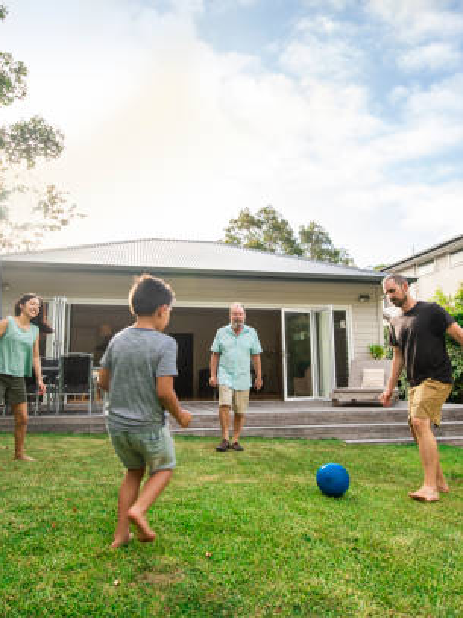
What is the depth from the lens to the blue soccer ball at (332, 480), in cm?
315.2
